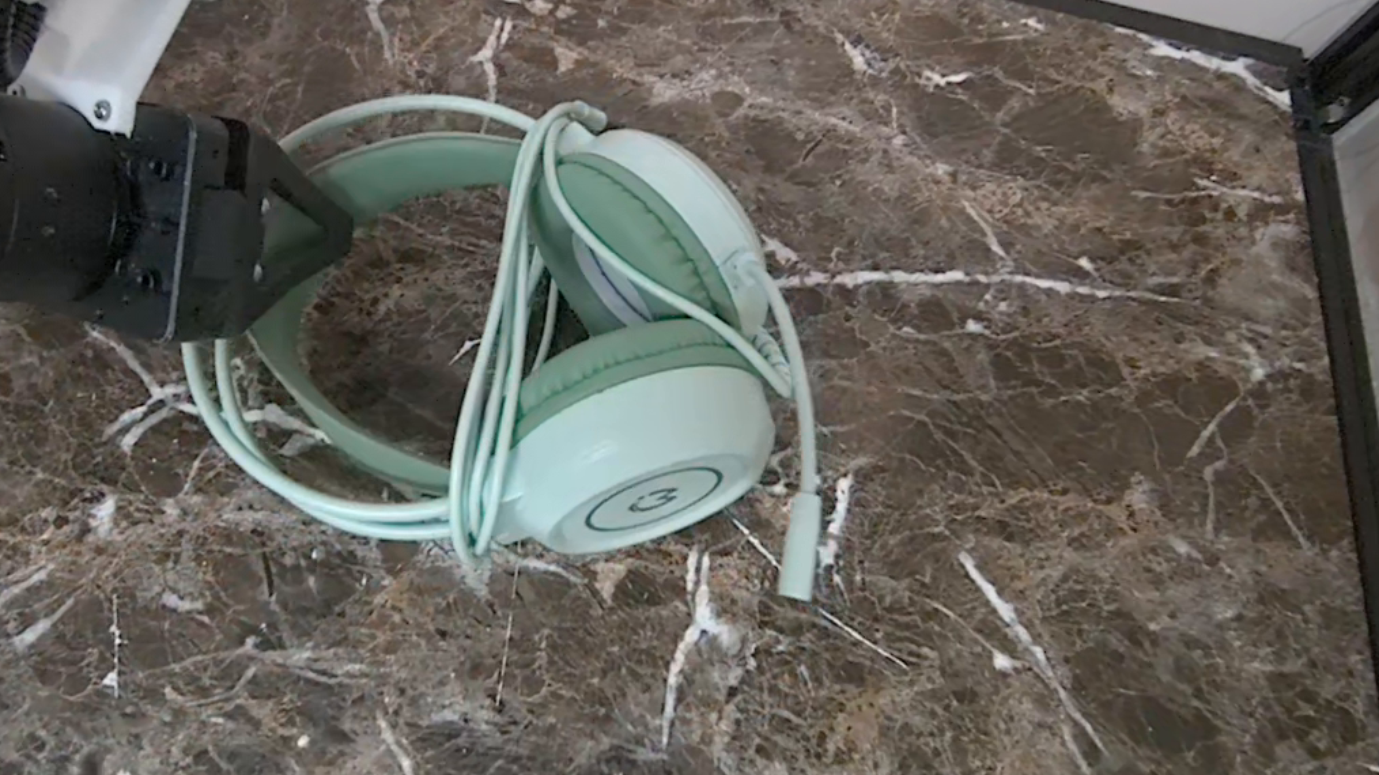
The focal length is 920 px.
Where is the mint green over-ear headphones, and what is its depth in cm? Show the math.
Position in the image: (614, 439)
Opposite edges: (490, 549), (534, 119)
Apparent span = √((534 − 490)² + (549 − 119)²) = 432 px
Physical span ≈ 13.6 cm
Distance from the camera = focal length × physical span ÷ apparent span = 920 × 13.6 ÷ 432 = 29.0 cm
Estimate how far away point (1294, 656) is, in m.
0.378
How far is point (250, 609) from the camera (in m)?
0.347
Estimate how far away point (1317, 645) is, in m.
0.381
